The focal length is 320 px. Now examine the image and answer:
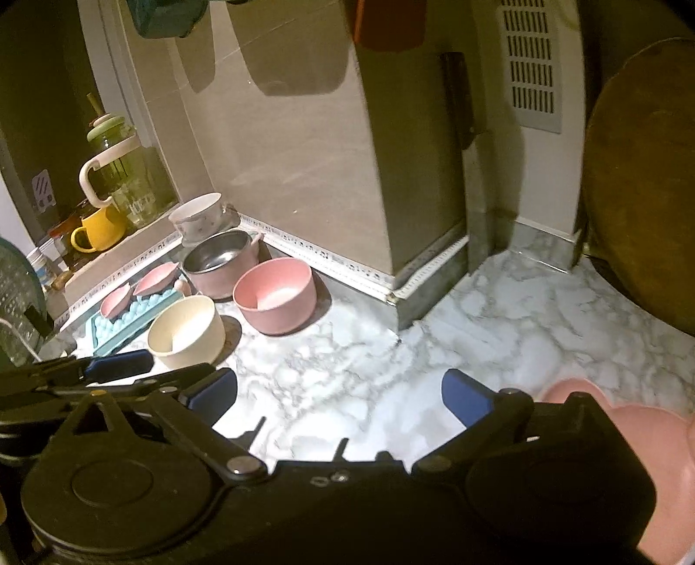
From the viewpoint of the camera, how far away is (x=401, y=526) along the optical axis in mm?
41

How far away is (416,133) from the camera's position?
0.287m

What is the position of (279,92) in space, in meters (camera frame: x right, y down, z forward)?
(-0.067, -0.219, 0.297)

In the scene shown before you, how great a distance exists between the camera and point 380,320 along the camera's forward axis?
1.277 ft

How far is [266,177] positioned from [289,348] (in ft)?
0.790

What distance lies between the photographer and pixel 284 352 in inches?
15.72

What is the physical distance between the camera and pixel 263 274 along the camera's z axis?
0.464m

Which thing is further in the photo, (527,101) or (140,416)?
(527,101)

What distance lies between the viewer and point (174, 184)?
580 mm

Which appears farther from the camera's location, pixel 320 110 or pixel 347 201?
pixel 347 201

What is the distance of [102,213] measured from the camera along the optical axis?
0.493m

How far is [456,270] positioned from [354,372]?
19.5 cm

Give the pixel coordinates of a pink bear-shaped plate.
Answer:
[643, 430]

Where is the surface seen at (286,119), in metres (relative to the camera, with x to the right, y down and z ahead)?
(-0.060, -0.195, 0.319)

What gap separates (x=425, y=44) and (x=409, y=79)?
52 millimetres

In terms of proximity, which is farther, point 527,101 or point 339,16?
point 527,101

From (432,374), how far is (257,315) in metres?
0.219

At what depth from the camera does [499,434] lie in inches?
2.57
